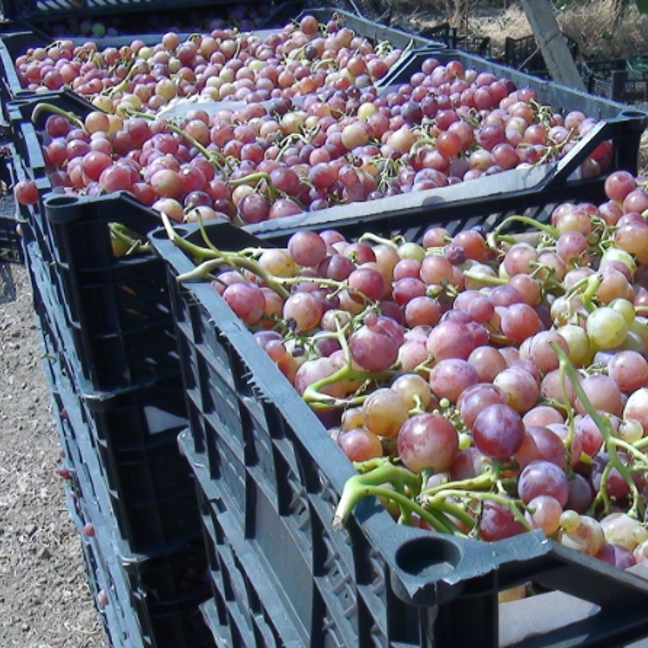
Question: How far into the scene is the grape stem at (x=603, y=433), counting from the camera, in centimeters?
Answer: Roughly 54.7 cm from the viewpoint.

